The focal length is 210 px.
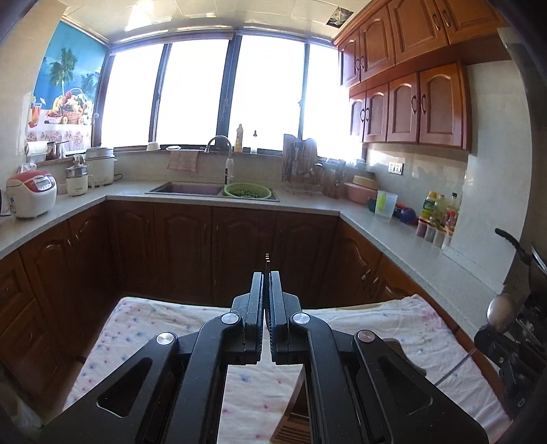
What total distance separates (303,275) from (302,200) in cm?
46.6

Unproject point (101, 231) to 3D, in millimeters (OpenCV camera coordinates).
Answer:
(-981, 43, 1001)

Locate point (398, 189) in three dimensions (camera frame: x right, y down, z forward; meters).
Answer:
(0.996, -0.254, 1.308)

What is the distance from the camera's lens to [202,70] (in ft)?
4.78

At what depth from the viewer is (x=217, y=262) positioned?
1.22m

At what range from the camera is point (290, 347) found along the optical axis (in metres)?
0.07

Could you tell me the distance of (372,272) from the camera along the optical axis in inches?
30.77

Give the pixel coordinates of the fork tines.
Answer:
(267, 257)

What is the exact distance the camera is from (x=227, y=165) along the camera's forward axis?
1426 mm

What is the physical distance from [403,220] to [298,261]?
707mm

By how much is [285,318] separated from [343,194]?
160.3cm

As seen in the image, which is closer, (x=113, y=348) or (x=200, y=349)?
(x=200, y=349)

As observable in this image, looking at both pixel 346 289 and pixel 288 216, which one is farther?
pixel 288 216

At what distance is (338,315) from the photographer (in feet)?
1.37

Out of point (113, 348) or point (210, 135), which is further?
point (210, 135)

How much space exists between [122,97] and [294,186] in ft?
6.04

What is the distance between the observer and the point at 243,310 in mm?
91

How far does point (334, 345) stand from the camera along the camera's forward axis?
6.3 cm
